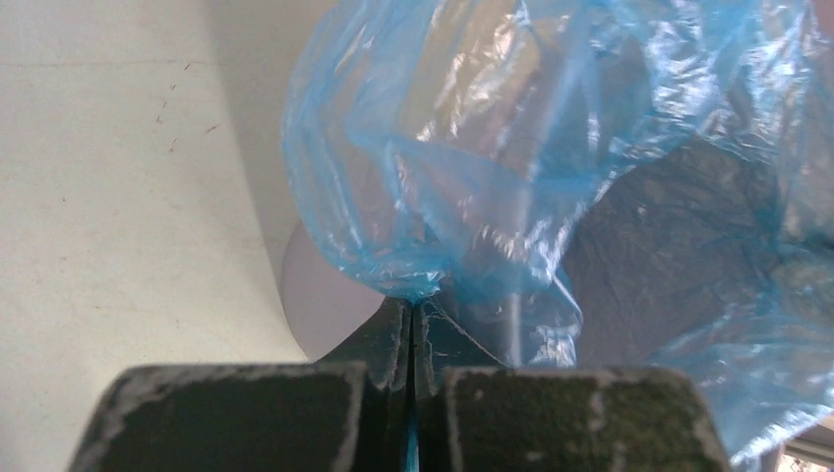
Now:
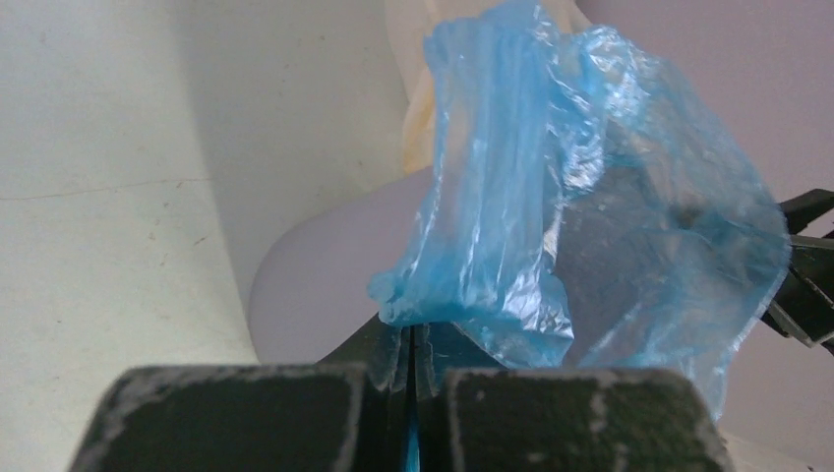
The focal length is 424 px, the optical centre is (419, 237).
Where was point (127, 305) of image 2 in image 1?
[135, 190]
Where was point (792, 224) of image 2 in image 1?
out of view
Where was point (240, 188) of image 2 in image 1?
[253, 76]
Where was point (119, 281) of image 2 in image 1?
[125, 164]
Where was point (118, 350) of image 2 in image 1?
[127, 236]
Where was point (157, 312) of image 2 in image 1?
[167, 200]
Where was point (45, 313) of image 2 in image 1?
[49, 189]
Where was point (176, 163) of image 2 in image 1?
[183, 43]
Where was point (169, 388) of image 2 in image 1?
on the gripper
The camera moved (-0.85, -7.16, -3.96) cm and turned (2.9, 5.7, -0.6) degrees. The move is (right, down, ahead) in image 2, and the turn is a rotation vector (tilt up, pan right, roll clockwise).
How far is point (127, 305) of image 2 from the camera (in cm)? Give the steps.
Match in image 1: (135, 190)
Lens distortion: small
Without the rotation = (135, 190) rotated by (-2.9, -5.7, 0.6) degrees = (71, 205)
Shift in y = 205 − 305 = -100 px
Pixels from centre = 205 − 237 = -32 px
Depth = (focal length × move down − pixels from centre × move ahead) ÷ shift = (424 × (-7.16) − (-32) × (-3.96)) ÷ (-100) = (-3035.84 − 126.72) ÷ (-100) = -3162.56 ÷ (-100) = 31.6 cm
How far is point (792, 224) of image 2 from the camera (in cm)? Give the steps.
Match in image 1: out of view, so can't triangulate
Depth ≈ 31.9 cm
